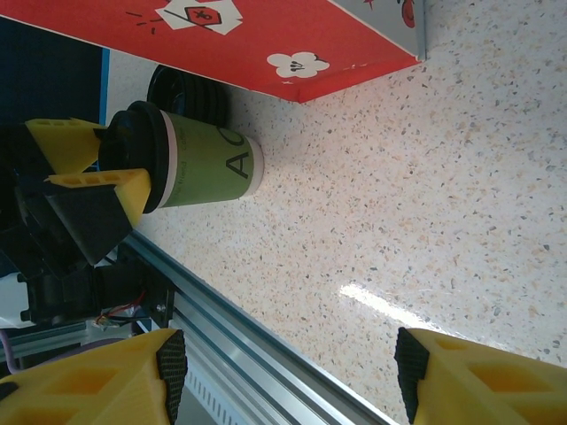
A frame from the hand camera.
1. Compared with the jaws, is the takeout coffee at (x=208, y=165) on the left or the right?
Left.
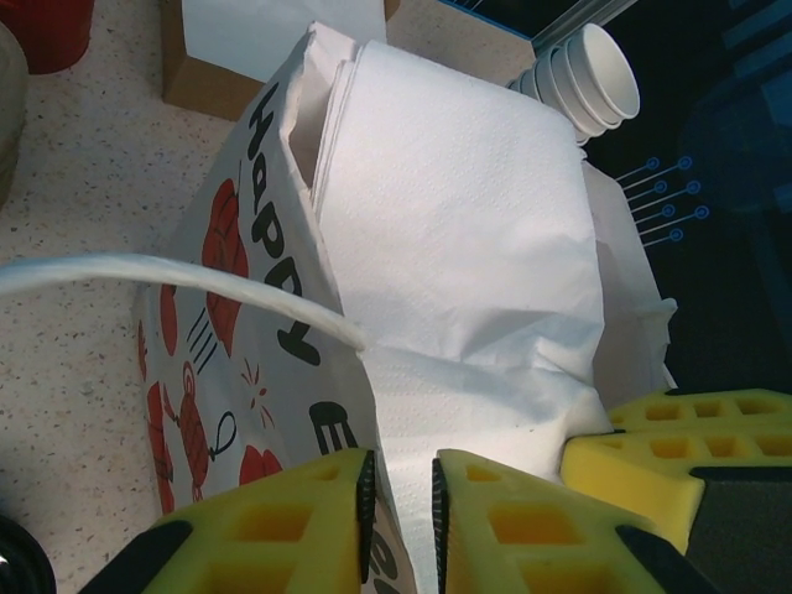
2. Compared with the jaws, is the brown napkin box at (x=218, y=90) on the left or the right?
Left.
